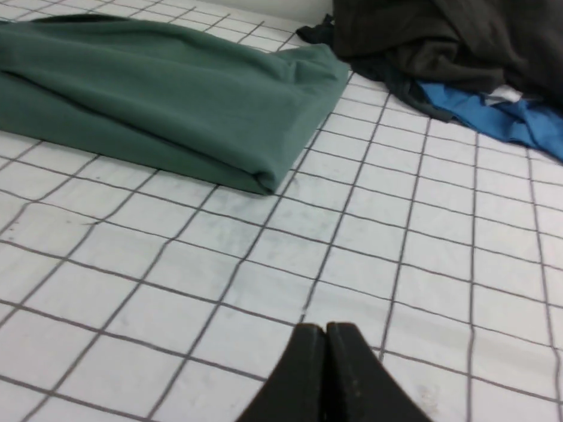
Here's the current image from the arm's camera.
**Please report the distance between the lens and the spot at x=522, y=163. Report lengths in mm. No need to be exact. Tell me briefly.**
Somewhere near 490 millimetres.

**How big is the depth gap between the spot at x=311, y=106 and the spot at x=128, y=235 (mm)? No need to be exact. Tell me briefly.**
Just about 120 millimetres.

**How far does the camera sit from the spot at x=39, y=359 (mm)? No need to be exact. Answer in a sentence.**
I'd estimate 272 millimetres.

